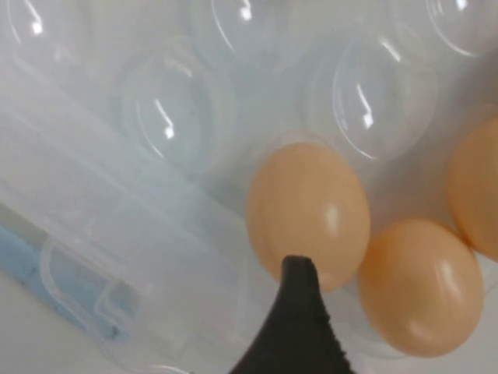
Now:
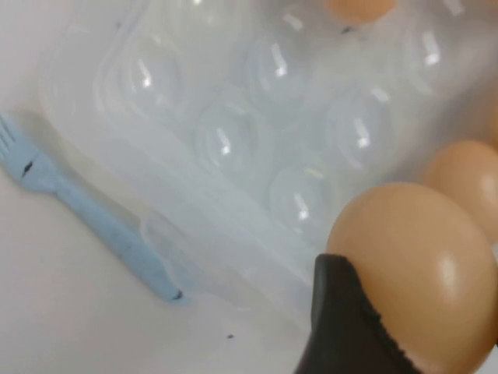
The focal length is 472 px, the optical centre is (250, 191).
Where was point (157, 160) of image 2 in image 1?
[63, 145]
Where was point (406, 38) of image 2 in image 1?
out of view
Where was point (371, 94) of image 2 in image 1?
[373, 49]
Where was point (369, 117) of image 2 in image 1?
[369, 82]
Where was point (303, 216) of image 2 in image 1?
hidden
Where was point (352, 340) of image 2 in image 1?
on the gripper
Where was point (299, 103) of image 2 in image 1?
[272, 61]
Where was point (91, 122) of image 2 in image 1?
out of view
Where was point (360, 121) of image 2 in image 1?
[357, 88]
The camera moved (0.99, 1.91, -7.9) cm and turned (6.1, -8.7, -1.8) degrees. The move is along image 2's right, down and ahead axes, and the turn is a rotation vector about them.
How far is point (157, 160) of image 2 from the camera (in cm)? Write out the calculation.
Same point in image 1: (63, 145)
Lens distortion: small
With the camera's turn undone = (63, 145) rotated by (-6.1, 8.7, 1.8) degrees = (143, 192)
Shift in y = 192 − 160 = 32 px
Pixels from centre = 192 − 191 = 1 px
Depth = (focal length × move down − pixels from centre × move ahead) / shift = (472 × 1.91 − 1 × (-7.9)) / 32 = (901.52 − (-7.9)) / 32 = 909.42 / 32 = 28.4 cm
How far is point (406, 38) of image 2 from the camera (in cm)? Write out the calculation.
Same point in image 1: out of view, so can't triangulate
Depth by eye ≈ 24.4 cm
